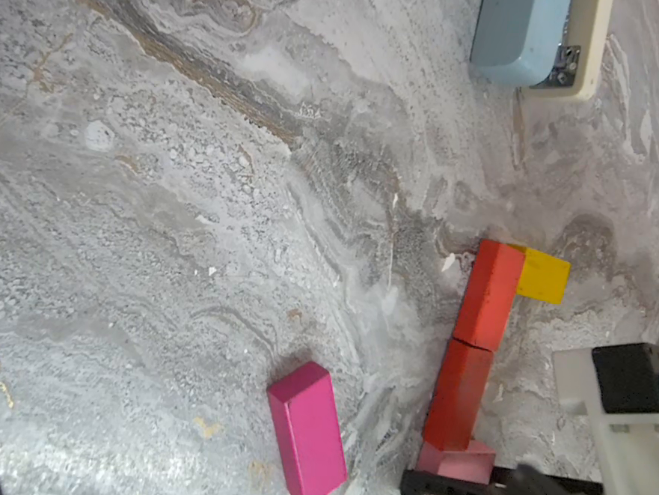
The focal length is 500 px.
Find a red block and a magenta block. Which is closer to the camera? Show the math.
Red block: at (494, 277), depth ≈ 29.4 cm
Magenta block: at (300, 395), depth ≈ 22.9 cm
Comparison: 22.9 < 29.4
Closer to the camera: magenta block
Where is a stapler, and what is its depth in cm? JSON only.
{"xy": [539, 43], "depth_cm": 25.3}
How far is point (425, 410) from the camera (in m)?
0.301
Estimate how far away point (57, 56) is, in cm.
16.9
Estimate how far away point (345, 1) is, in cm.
22.8
